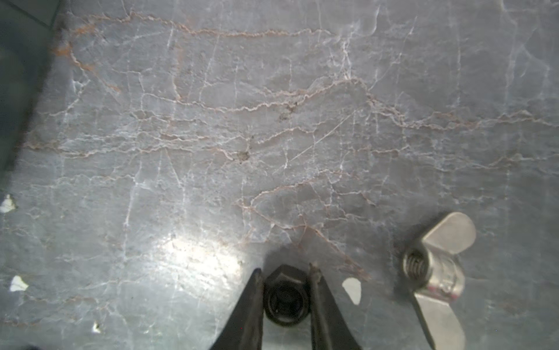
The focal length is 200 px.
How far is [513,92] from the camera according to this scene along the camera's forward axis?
0.09 m

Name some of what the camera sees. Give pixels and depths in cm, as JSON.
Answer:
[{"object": "black hex nut", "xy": [285, 298], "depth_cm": 8.8}, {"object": "grey marbled tabletop", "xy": [272, 121], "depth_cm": 10.0}, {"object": "silver wing nut", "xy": [435, 266], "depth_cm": 7.9}]

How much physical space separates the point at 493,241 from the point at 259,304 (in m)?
0.11

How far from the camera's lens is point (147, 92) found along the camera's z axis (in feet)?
0.34

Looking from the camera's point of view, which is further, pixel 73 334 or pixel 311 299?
pixel 73 334

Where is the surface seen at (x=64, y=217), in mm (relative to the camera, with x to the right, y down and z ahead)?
(-119, 25, 106)

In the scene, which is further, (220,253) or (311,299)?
(220,253)

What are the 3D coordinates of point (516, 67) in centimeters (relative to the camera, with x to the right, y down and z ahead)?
(11.0, -4.5, 9.4)

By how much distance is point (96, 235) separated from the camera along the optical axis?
105mm

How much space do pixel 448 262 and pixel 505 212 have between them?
0.141 ft

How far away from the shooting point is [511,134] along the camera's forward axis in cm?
9.4

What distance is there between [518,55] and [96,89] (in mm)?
213

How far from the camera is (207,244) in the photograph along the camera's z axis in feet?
0.33

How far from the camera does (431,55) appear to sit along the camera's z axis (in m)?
0.10

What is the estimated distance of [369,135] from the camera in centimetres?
9.7

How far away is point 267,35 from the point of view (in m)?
0.10

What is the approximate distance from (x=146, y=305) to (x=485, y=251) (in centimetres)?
17.1
